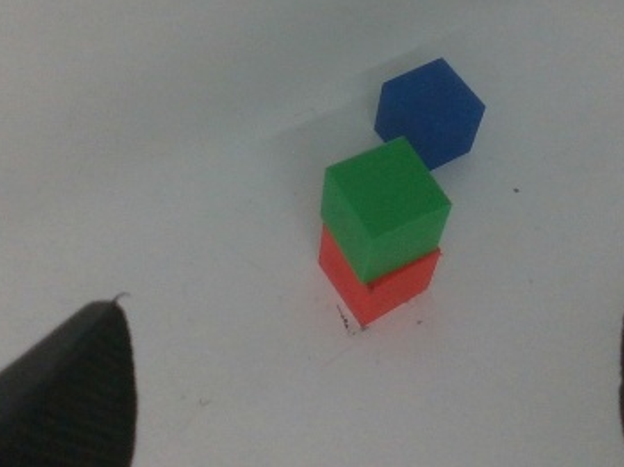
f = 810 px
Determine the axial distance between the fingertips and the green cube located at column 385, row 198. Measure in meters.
0.276 m.
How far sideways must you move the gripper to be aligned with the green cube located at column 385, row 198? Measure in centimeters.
1.4 cm right.
